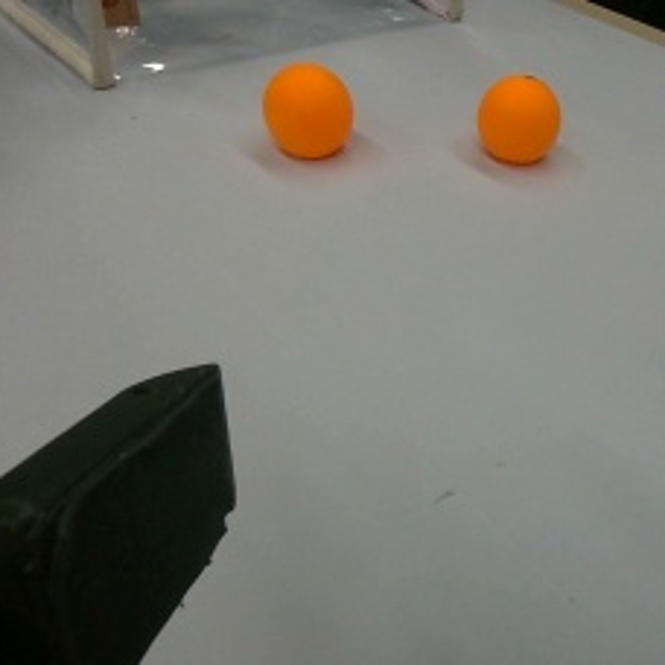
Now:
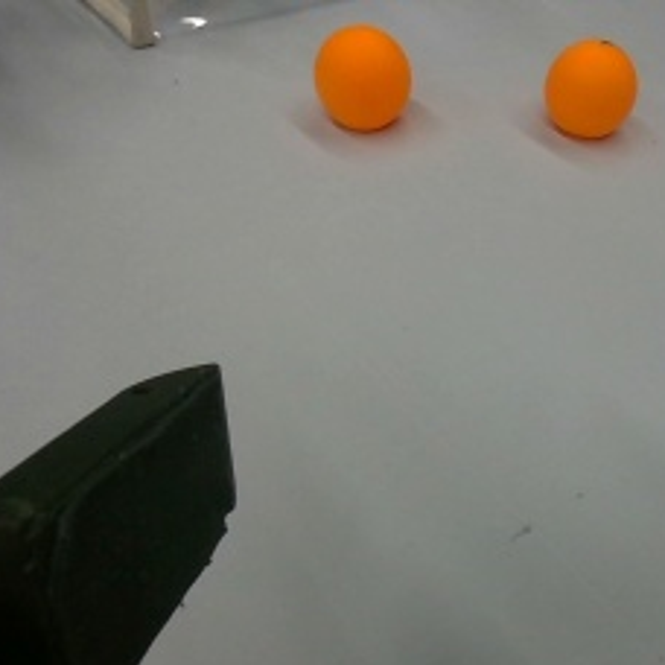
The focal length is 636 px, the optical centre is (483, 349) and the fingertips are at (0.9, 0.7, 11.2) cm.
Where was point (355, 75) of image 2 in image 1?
[301, 109]
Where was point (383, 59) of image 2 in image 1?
[327, 95]
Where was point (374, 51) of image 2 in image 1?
[319, 87]
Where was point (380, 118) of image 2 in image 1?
[326, 147]
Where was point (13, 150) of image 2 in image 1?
out of view
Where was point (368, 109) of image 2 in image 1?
[314, 139]
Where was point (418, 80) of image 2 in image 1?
[359, 113]
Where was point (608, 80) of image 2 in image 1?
[534, 111]
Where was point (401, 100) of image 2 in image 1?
[344, 131]
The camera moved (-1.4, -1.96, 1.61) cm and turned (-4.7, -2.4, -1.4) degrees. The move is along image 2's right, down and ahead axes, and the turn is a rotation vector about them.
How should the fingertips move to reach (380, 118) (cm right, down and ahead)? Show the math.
Same point in image 1: (326, 147)
Lens distortion: small
Corrected for the turn = (326, 147) rotated by (4.7, 2.4, 1.4) degrees = (355, 87)
Shift in y = 87 - 118 = -31 px
Pixels from centre = 87 - 349 = -262 px
Depth = (focal length * move down - pixels from centre * move ahead) / shift = (636 * (-1.96) - (-262) * 1.61) / (-31) = (-1246.56 - (-421.82)) / (-31) = -824.74 / (-31) = 26.6 cm
Right of the camera = (x - centre x) * depth / focal length = (380 - 483) * 26.6 / 636 = -4.3 cm
Down from the camera = (y - centre y) * depth / focal length = (118 - 349) * 26.6 / 636 = -9.7 cm
Offset = (right, down, depth) - fingertips = (-4.3, -9.7, 26.6) - (0.9, 0.7, 11.2) = (-5.2, -10.4, 15.4) cm
Is that point where the fingertips would close? no
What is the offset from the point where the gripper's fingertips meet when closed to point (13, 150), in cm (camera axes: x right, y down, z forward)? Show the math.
Same point in image 1: out of view, so can't triangulate
Estimated depth ≈ 23.8 cm
Right of the camera ≈ -17.8 cm
Down from the camera ≈ -7.5 cm
Offset = (right, down, depth) - fingertips = (-17.8, -7.5, 23.8) - (0.9, 0.7, 11.2) = (-18.7, -8.2, 12.6) cm
Is that point where the fingertips would close? no
